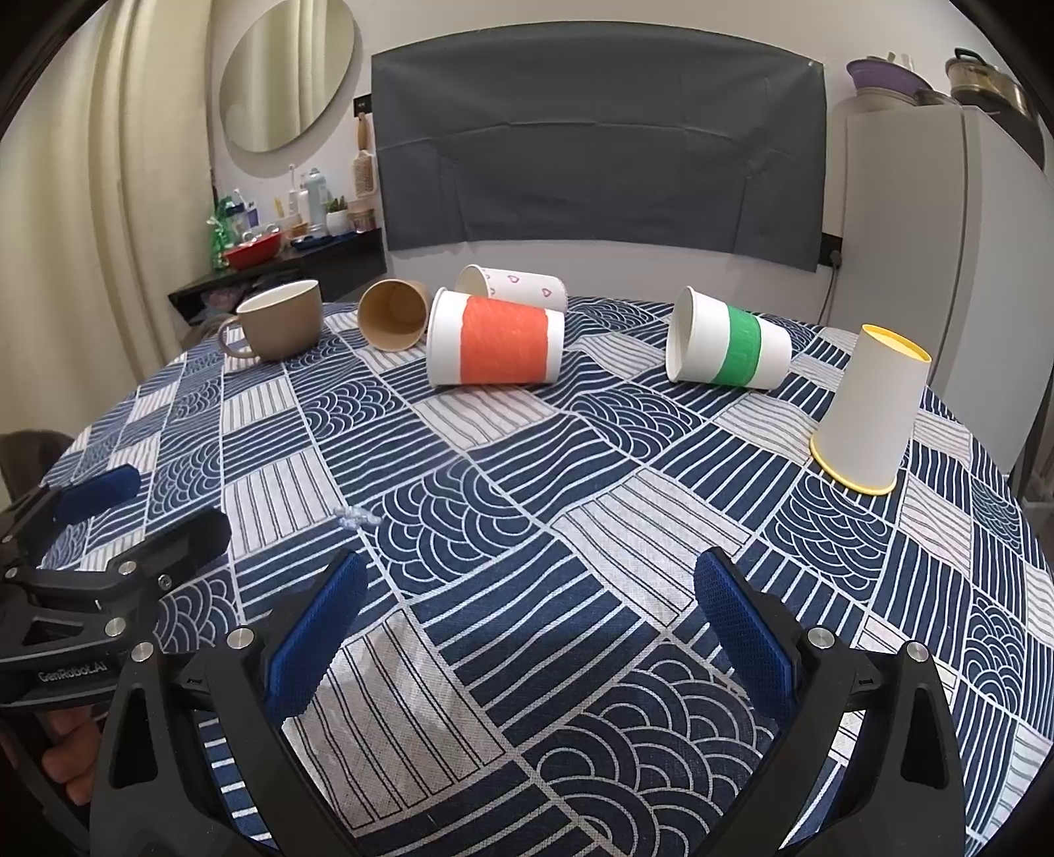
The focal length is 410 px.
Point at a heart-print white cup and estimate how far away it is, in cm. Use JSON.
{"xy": [521, 285], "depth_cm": 34.4}
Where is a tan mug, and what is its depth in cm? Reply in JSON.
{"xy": [279, 322], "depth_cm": 34.2}
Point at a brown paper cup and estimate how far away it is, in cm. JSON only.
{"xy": [392, 322], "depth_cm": 38.6}
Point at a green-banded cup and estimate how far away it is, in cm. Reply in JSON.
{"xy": [728, 345], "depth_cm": 25.6}
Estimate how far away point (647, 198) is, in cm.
79.5
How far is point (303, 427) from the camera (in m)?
0.265
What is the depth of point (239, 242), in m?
0.915
